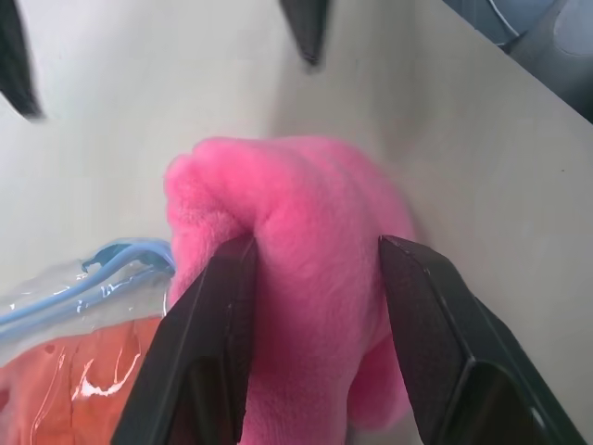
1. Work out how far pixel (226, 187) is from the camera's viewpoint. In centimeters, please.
Approx. 9.1 centimeters
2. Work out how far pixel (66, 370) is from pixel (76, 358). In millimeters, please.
Approx. 6 millimeters
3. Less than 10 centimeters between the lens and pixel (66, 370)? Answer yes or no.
No
